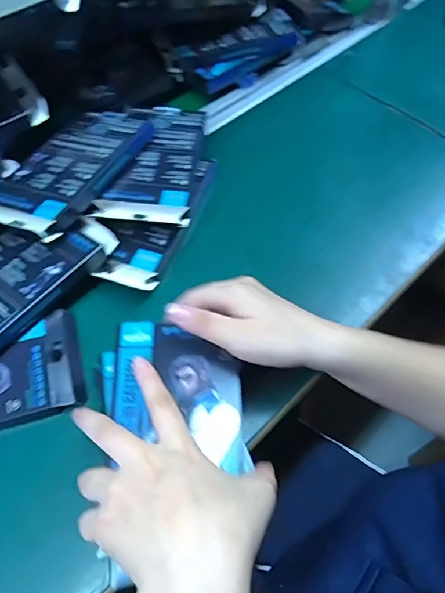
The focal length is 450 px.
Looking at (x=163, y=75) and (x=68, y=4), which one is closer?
(x=68, y=4)

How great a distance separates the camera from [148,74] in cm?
54.2

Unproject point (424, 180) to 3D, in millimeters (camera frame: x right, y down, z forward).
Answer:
(233, -133, 512)

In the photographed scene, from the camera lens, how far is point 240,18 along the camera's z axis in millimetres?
573

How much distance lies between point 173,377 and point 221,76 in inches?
16.36

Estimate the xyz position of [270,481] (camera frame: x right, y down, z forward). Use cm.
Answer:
(3.1, 12.2, 29.1)

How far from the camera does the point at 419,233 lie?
465 millimetres

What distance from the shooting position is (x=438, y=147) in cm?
53.6

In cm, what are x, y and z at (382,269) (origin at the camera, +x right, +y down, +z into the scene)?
(16.0, -2.7, 44.2)

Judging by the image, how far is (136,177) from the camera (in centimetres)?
45.3

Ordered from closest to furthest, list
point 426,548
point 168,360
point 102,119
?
1. point 426,548
2. point 168,360
3. point 102,119

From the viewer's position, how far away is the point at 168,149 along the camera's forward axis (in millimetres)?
482

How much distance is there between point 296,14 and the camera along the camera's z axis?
0.634 m

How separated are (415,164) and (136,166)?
32.3 cm

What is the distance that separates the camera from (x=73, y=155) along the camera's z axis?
1.469 feet

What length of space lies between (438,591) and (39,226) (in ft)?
1.239

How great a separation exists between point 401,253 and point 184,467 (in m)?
0.311

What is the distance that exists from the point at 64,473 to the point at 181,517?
152 millimetres

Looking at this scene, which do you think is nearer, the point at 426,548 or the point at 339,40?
the point at 426,548

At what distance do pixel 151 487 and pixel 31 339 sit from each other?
19.2 cm

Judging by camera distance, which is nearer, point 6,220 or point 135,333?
point 135,333

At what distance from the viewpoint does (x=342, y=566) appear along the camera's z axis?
10.59 inches

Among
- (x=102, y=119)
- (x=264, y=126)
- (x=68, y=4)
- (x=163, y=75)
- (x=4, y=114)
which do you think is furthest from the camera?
(x=264, y=126)
